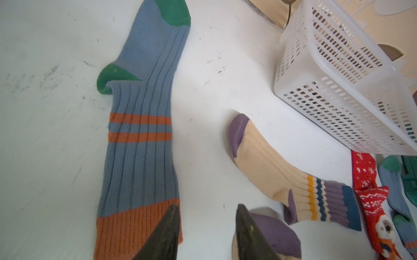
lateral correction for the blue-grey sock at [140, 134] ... 7.7 centimeters left
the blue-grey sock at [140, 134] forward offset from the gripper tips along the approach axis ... 8.1 centimeters
